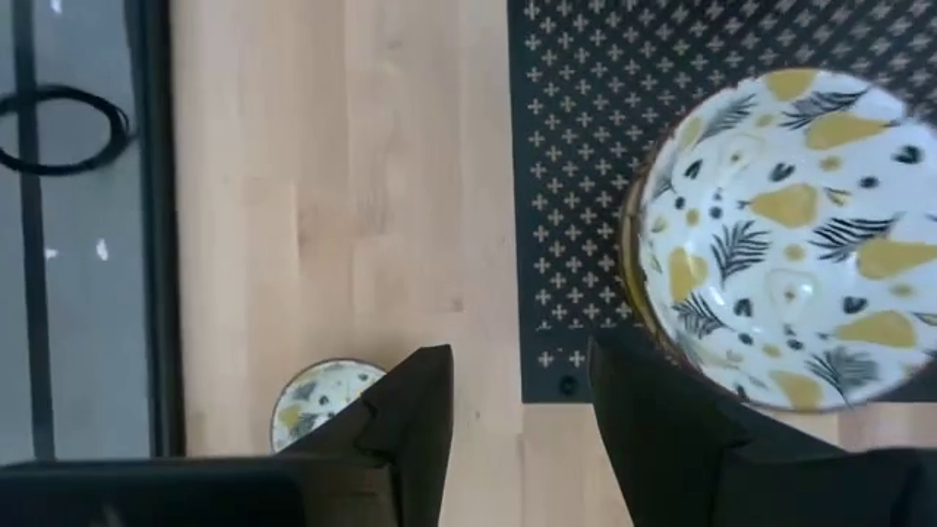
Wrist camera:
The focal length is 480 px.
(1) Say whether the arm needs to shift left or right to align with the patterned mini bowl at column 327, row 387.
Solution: left
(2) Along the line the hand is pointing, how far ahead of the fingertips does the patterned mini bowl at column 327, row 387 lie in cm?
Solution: 21.3
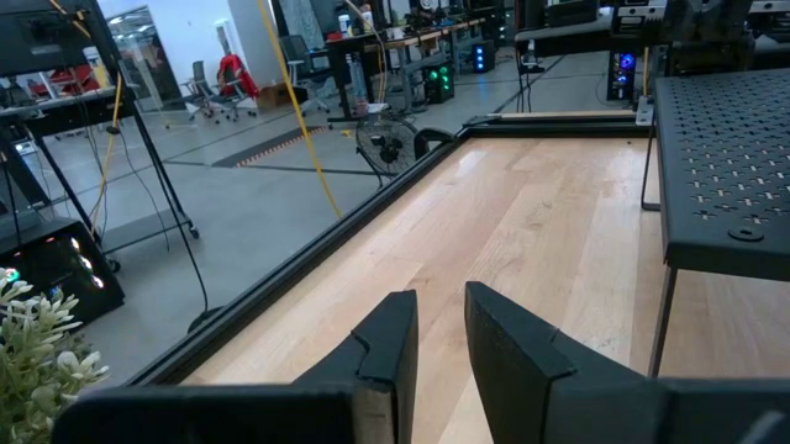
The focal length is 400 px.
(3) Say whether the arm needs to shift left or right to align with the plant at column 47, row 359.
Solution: left
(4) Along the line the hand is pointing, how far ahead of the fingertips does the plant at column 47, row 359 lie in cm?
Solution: 2.7
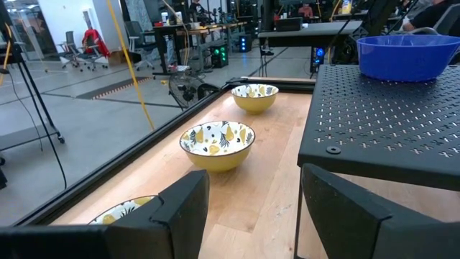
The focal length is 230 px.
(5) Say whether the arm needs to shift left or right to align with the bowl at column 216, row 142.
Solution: left
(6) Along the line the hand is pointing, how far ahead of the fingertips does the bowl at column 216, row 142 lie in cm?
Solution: 30.5
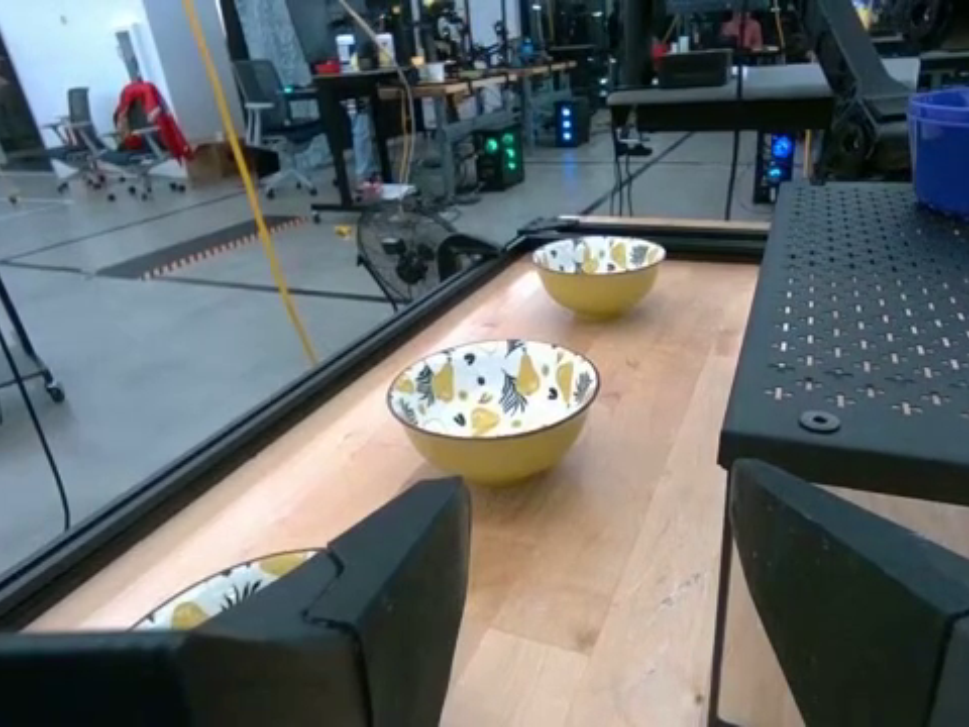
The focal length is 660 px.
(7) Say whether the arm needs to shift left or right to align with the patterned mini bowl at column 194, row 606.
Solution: left
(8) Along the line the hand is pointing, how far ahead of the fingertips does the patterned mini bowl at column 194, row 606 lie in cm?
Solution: 10.8
